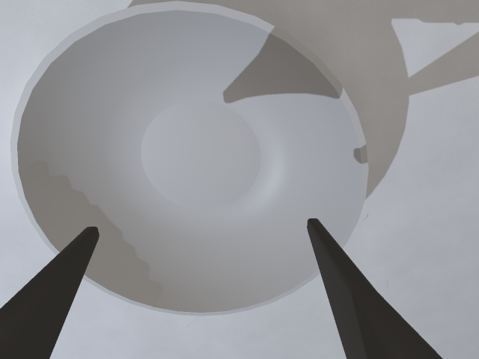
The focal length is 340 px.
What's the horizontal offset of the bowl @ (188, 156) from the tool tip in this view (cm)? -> left 1.3 centimetres
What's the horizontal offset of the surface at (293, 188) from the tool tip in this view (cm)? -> right 4.9 centimetres
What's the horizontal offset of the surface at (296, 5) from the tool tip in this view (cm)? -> right 4.5 centimetres
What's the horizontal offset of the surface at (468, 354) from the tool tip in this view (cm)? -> right 22.1 centimetres
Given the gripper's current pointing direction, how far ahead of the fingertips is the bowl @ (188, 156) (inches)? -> 3.1 inches
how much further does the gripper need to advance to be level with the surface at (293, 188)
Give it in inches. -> 2.6 inches
